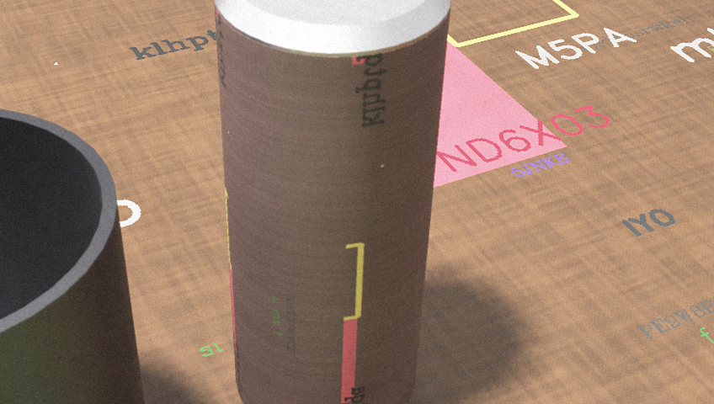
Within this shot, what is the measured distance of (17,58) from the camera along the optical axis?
1.521 ft

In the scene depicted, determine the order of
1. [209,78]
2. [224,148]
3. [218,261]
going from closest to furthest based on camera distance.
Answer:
[224,148] → [218,261] → [209,78]

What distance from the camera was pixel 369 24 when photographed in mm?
226

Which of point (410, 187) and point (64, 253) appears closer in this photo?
point (410, 187)

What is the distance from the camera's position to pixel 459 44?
484 mm

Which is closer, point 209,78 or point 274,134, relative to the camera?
point 274,134

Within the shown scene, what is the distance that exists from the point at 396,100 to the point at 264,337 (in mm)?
81

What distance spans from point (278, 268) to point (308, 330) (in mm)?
20

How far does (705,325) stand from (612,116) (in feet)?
0.390

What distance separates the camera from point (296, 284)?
0.266 m

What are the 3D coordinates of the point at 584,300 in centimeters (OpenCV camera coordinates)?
(7.5, 3.2, 35.8)

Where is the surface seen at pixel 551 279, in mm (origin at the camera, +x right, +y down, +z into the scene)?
(65, 26, 366)

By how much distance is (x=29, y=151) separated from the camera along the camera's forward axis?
262mm

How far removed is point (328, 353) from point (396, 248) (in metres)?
0.035

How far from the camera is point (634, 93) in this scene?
1.500ft

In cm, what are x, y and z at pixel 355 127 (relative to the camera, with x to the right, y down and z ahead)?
(0.0, -1.6, 23.7)

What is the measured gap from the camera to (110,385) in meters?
0.241

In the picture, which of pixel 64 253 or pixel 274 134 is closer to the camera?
pixel 274 134

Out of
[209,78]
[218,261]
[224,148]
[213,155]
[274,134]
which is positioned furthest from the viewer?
[209,78]

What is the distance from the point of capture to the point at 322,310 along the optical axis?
27.0 cm

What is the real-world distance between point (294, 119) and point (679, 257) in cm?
19.1

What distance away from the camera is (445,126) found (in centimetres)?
43.4
